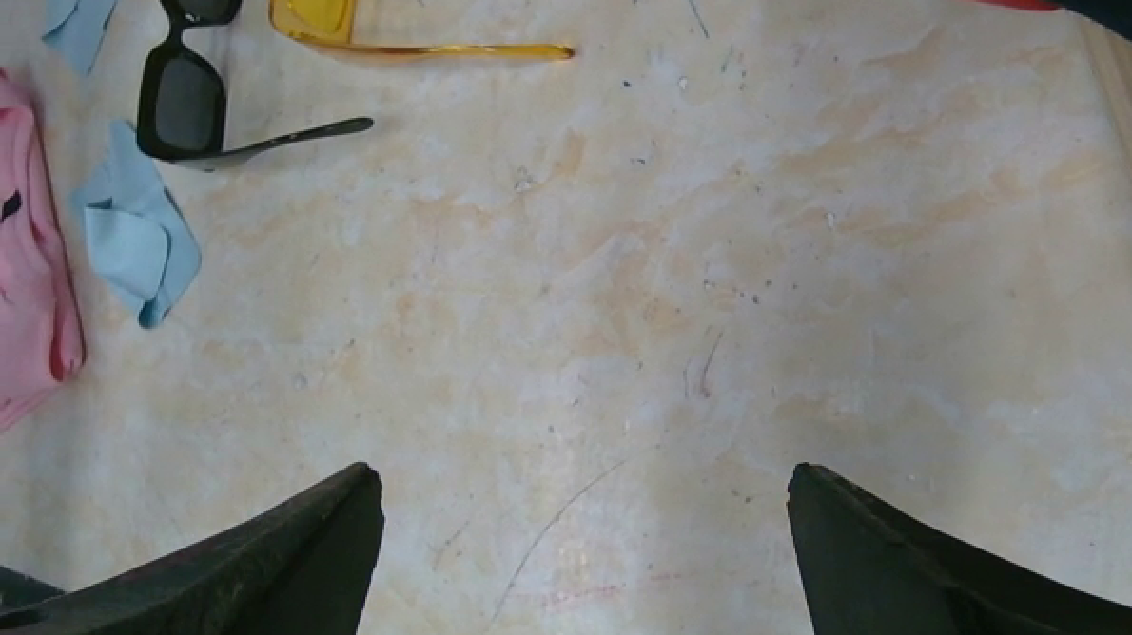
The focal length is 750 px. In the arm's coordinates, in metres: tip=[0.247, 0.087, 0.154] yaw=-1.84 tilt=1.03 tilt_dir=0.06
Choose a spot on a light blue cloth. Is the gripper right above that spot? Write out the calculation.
Light blue cloth: pixel (141, 246)
Where the gripper would land: (783, 458)
Error right in the image ~ -0.404 m
Error up in the image ~ 0.126 m
Image right, in the arm's axes = (cos(yaw), sin(yaw)) = (cos(-1.84), sin(-1.84)) = (-0.266, -0.964)
Image up, in the arm's axes = (-sin(yaw), cos(yaw)) = (0.964, -0.266)
Move = error right * image right + error up * image up = -0.404 * (-0.266, -0.964) + 0.126 * (0.964, -0.266) = (0.229, 0.356) m
New position = tip + move = (0.247, 0.087) + (0.229, 0.356) = (0.476, 0.443) m
Length of the move = sqrt(0.229**2 + 0.356**2) = 0.423 m
Lined up (within 0.02 m)? 0.423 >= 0.02, so no
